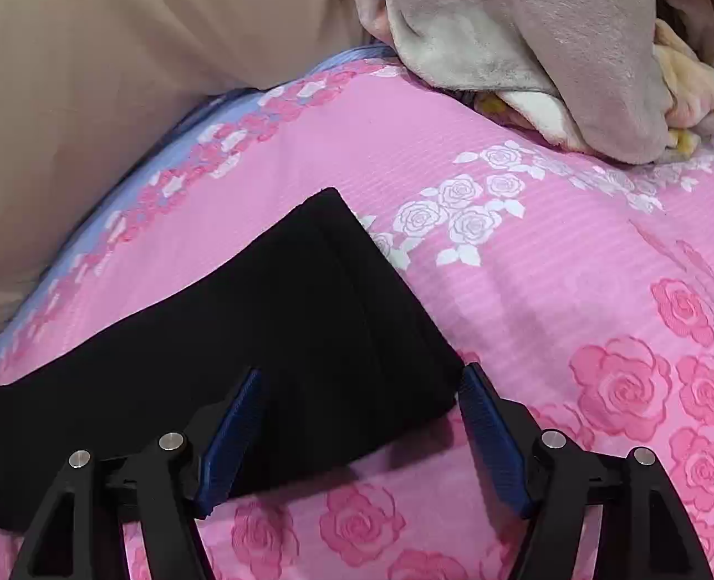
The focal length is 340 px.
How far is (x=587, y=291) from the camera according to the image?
120 millimetres

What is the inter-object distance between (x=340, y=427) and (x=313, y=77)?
0.40 meters

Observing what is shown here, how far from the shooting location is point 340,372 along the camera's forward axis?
13.2 cm

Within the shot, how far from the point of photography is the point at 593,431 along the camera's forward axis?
90mm

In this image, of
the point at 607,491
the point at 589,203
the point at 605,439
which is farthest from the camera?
the point at 589,203

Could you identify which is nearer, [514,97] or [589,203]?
[589,203]

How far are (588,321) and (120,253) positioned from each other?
425 mm

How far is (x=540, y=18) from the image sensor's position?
6.58 inches

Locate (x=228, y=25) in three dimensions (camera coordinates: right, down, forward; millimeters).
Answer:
(-156, -318, 299)

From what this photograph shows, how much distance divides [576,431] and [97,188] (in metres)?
0.62

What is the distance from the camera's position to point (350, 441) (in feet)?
0.39

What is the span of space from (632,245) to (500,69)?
0.638ft

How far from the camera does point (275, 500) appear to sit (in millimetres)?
122

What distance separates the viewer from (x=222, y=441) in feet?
0.26

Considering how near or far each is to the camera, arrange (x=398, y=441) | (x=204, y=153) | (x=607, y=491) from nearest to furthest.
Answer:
(x=607, y=491) → (x=398, y=441) → (x=204, y=153)

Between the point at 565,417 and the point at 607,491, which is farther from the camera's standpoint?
the point at 565,417

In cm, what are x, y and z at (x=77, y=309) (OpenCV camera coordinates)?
(-33.6, 2.5, 30.9)

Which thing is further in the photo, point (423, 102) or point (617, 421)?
point (423, 102)

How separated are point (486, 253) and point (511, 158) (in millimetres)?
77

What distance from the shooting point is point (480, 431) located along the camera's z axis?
0.09 meters

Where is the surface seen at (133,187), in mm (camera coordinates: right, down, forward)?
(-339, -153, 423)

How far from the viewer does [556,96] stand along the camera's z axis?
0.702 ft
